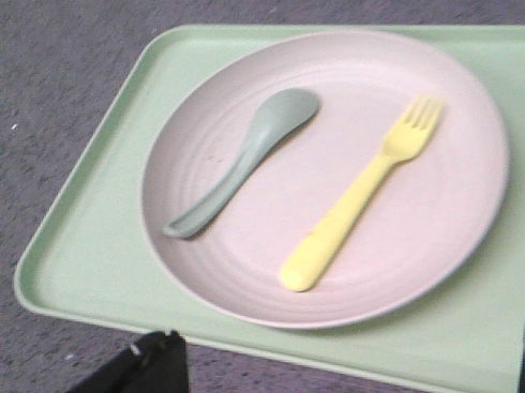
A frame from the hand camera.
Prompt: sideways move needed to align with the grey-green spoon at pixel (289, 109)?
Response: left by 3.9 centimeters

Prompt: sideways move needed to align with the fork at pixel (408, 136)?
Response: right by 4.0 centimeters

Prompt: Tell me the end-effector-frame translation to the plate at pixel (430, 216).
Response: right by 5.0 centimeters; down by 3.7 centimeters; forward by 19.7 centimeters

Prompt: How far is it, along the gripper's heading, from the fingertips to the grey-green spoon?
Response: about 26.6 centimeters

